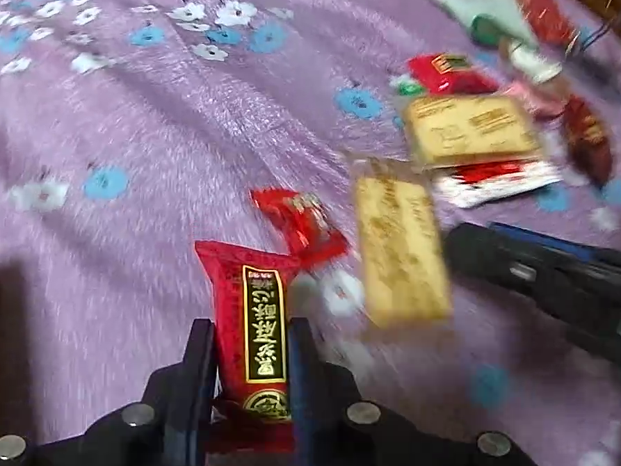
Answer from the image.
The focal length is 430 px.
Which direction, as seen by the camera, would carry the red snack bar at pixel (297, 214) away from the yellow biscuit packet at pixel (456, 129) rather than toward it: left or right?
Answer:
left
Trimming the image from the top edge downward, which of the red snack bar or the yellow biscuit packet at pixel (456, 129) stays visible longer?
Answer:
the red snack bar
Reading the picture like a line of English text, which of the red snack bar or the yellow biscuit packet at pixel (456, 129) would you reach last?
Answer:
the yellow biscuit packet
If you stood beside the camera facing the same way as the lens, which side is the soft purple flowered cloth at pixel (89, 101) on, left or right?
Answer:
left
